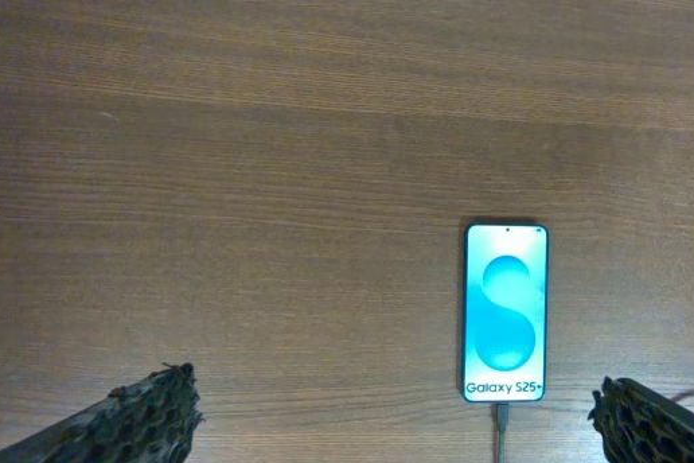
| the phone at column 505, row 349 offset from gripper (L/R) | 8.8 centimeters right |
| remaining TCP advance to the phone | 23.7 centimeters |
